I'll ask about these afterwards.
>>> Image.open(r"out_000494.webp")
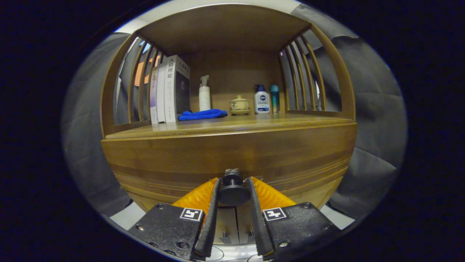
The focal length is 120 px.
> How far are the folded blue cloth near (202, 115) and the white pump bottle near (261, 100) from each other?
24.1 centimetres
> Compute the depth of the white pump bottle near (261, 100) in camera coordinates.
44.0 centimetres
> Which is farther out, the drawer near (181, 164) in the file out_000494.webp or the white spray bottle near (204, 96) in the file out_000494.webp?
The white spray bottle
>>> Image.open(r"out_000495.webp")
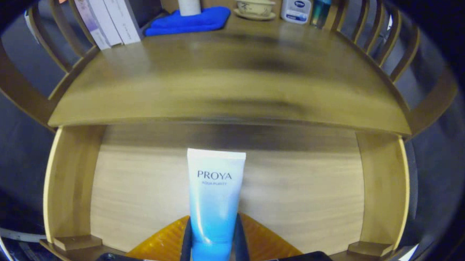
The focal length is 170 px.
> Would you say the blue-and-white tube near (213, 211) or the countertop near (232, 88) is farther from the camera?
The countertop
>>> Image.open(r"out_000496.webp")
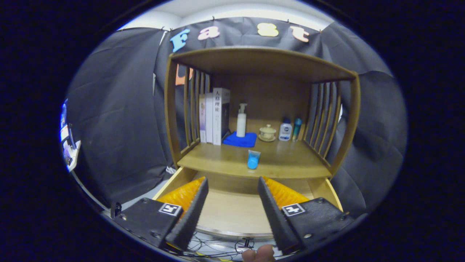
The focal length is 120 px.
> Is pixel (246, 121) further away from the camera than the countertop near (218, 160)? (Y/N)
Y
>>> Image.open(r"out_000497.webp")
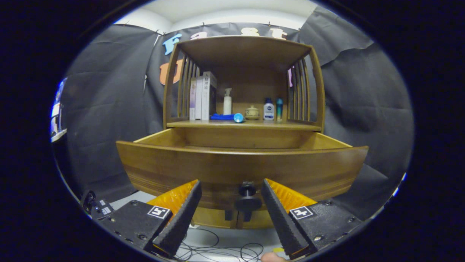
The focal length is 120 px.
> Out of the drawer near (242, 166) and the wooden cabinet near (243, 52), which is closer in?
The drawer
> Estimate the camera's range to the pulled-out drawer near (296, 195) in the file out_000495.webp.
22.0 centimetres
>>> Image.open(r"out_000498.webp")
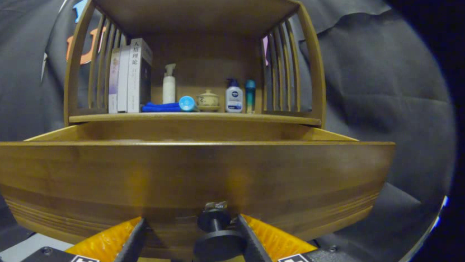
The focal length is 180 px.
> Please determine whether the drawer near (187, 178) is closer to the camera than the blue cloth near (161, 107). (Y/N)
Y
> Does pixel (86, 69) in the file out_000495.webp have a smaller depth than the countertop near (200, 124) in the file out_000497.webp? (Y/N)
Y
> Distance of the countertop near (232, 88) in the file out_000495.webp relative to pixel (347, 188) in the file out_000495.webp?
25.5 centimetres
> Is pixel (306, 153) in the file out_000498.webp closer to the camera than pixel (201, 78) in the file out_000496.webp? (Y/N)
Y
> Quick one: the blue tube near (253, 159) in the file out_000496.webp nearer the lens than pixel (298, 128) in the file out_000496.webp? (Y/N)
Y
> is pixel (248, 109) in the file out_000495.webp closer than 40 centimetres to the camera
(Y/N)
Y
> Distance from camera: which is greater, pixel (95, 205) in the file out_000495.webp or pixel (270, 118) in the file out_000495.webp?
Pixel (95, 205) in the file out_000495.webp
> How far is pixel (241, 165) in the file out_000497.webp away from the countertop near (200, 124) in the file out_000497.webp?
25.4 centimetres
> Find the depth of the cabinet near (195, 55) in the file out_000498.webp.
61.5 centimetres
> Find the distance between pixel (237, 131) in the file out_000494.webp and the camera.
13.3 centimetres
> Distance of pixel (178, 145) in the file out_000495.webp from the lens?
25.5 centimetres
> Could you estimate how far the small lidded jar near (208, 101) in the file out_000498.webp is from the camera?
57.5 centimetres
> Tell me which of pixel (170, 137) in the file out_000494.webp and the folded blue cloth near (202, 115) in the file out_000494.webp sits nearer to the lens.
Pixel (170, 137) in the file out_000494.webp
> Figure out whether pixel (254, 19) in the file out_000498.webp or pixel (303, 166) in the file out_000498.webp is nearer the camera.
Pixel (303, 166) in the file out_000498.webp
